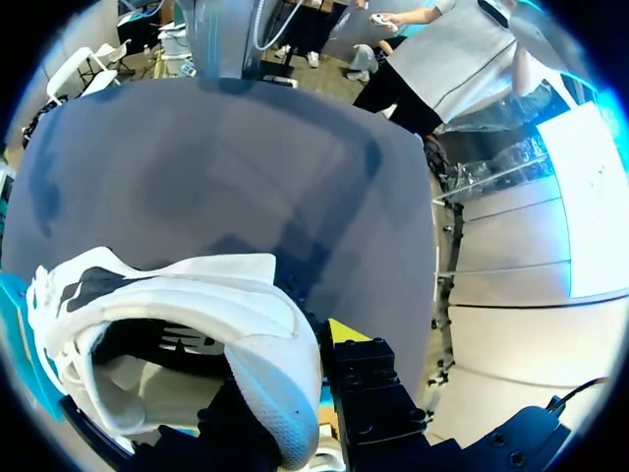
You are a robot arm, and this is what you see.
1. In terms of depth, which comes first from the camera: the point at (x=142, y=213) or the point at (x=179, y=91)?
The point at (x=142, y=213)
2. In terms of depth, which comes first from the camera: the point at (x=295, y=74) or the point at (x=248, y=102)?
The point at (x=248, y=102)
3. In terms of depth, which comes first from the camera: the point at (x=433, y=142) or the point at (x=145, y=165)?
The point at (x=145, y=165)
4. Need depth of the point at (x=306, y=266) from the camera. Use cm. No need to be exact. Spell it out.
Thirty-nine centimetres
